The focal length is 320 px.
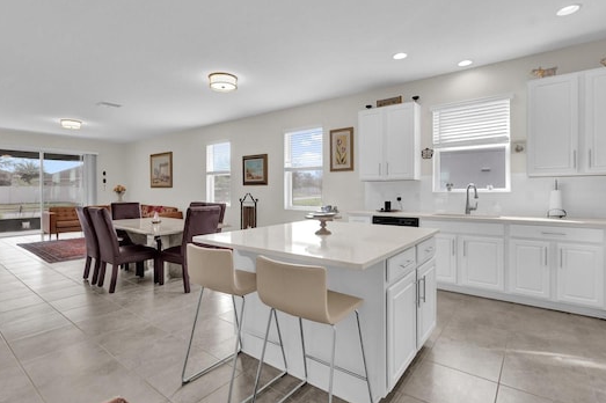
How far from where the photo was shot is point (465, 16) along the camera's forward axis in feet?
9.27

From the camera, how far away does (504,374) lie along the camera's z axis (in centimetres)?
215

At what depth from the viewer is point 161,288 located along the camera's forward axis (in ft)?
12.8

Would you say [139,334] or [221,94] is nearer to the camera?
[139,334]

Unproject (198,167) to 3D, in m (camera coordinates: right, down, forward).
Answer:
(-2.51, -0.82, 7.59)

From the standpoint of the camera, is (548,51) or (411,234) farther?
(548,51)

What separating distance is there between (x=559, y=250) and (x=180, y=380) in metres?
3.47

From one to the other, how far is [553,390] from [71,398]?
9.38ft

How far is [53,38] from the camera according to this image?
309 cm

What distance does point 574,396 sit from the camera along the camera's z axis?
6.37ft

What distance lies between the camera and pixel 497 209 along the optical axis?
12.5ft

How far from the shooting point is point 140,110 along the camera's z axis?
5881 mm

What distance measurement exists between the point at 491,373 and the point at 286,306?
1.58m

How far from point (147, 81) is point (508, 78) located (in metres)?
4.60

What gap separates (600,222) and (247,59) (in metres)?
3.85

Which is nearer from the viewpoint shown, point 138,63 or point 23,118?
point 138,63

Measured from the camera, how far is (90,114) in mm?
6084

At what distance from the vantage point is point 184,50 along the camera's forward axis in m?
3.41

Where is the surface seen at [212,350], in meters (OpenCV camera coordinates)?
(-0.69, 1.12, 2.42)

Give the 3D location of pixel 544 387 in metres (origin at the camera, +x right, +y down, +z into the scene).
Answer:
(1.47, 1.13, 2.02)

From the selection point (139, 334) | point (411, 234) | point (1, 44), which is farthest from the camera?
point (1, 44)

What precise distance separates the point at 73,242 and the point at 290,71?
6.34 meters

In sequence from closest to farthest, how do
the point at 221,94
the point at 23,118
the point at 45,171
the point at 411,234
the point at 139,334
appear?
the point at 411,234 < the point at 139,334 < the point at 221,94 < the point at 23,118 < the point at 45,171
